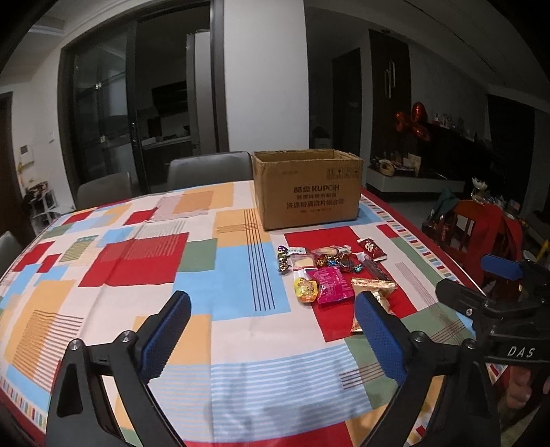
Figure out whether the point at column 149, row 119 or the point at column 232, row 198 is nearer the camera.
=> point at column 232, row 198
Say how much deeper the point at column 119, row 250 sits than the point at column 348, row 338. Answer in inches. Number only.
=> 7.0
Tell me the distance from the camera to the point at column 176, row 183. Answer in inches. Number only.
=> 31.5
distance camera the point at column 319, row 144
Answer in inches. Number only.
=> 133.4
